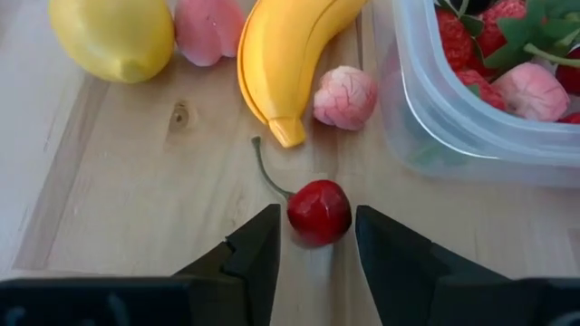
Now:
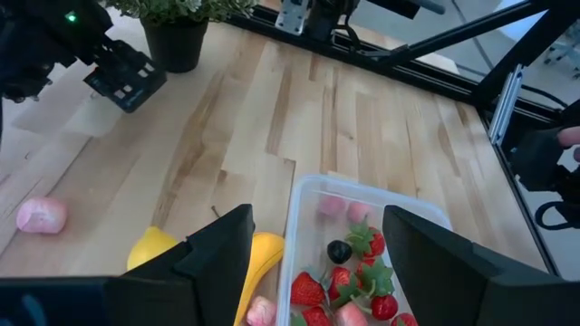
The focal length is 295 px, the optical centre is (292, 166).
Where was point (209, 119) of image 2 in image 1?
out of view
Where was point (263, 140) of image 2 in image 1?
out of view
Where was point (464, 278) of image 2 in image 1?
on the gripper
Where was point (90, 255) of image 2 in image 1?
[15, 50]
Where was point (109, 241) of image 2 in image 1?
[46, 27]
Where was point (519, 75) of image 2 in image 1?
out of view
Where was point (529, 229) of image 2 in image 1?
out of view
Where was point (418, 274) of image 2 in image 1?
on the gripper
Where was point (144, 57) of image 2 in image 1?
out of view
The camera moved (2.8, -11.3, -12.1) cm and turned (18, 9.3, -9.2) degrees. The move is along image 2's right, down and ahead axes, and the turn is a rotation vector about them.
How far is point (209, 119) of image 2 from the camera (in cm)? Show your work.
Match in image 1: out of view, so can't triangulate
Depth by eye ≈ 38.5 cm
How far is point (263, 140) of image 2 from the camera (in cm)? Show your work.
Match in image 1: out of view, so can't triangulate
Depth by eye ≈ 39.0 cm
